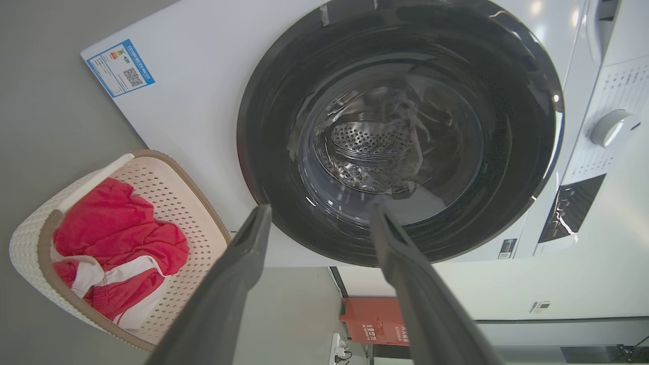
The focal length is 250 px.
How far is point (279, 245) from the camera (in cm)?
67.8
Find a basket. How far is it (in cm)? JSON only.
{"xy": [168, 198], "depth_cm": 49.2}
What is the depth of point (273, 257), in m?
0.713
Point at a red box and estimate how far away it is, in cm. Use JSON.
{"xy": [374, 324], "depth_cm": 188.2}
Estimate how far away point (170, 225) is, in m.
0.514
